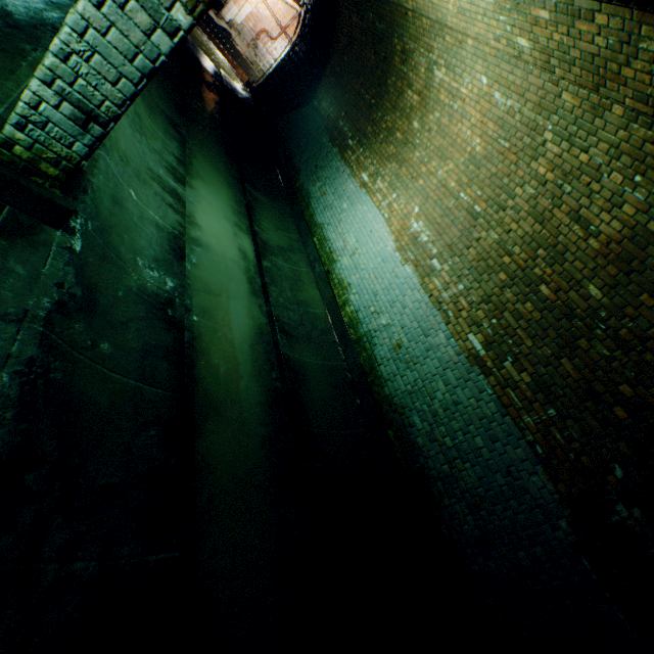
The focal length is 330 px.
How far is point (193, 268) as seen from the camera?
4586mm

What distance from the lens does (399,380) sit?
5305 mm

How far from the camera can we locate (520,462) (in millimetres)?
3953

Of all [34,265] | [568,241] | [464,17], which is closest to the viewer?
[34,265]

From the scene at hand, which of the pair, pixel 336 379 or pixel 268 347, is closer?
pixel 268 347

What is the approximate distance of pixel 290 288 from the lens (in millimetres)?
6535

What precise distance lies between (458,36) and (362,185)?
124 inches

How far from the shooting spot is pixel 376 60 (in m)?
8.12

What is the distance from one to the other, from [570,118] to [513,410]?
3.51 meters

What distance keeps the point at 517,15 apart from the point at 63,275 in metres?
5.08

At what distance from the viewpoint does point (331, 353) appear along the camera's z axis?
5.89 meters

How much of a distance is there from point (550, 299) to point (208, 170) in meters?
6.81

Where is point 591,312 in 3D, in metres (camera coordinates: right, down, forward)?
(3.10, -0.17, 3.84)

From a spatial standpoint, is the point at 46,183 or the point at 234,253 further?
the point at 234,253

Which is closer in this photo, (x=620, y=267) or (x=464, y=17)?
(x=620, y=267)

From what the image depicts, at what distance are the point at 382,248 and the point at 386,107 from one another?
12.5ft

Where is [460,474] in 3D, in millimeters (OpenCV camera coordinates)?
(1749, 1937, 4289)

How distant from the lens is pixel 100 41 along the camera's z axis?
1.89 meters

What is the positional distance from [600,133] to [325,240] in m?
5.22

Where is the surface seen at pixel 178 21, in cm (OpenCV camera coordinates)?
(-87, -178, 191)

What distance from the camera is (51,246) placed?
243 cm

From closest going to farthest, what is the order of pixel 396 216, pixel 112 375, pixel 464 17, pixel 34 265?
pixel 34 265 → pixel 112 375 → pixel 464 17 → pixel 396 216

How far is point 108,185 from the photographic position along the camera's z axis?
3.48 metres
